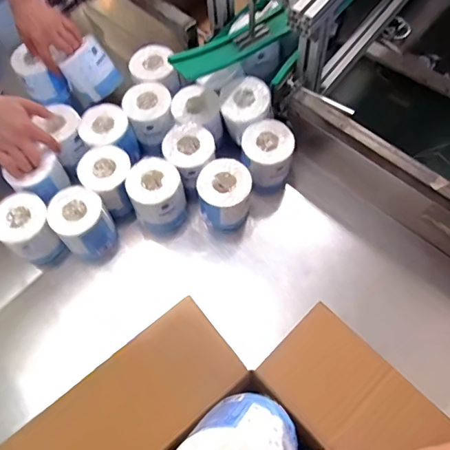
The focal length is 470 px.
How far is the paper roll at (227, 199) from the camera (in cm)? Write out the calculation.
Edge pixels: (224, 158), (224, 231)
Real size ≈ 13.7 cm
Size in pixels = 231 − 158 = 73 px
Distance from the camera = focal length × real size ÷ size in pixels = 470 × 13.7 ÷ 73 = 88.2 cm
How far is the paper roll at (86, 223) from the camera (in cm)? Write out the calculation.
Edge pixels: (57, 193), (108, 252)
Real size ≈ 14.8 cm
Size in pixels = √((108 − 57)² + (252 − 193)²) = 78 px
Distance from the camera = focal length × real size ÷ size in pixels = 470 × 14.8 ÷ 78 = 89.2 cm
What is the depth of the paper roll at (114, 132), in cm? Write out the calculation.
Edge pixels: (78, 127), (141, 153)
Real size ≈ 13.8 cm
Size in pixels = √((141 − 78)² + (153 − 127)²) = 68 px
Distance from the camera = focal length × real size ÷ size in pixels = 470 × 13.8 ÷ 68 = 95.4 cm
